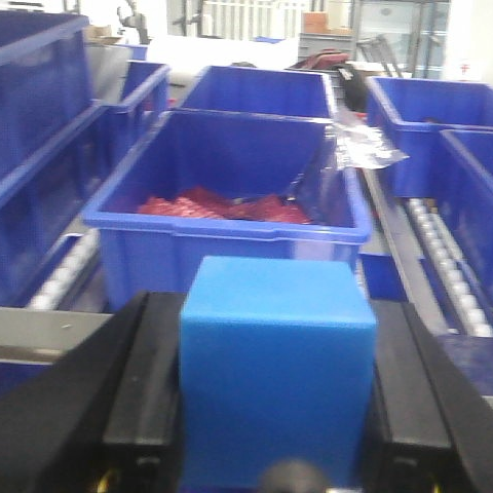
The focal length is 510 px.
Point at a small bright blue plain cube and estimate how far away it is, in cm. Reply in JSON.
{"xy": [276, 346], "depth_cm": 8.7}
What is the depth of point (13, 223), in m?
0.71
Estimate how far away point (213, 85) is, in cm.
141.3
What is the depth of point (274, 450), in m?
0.10
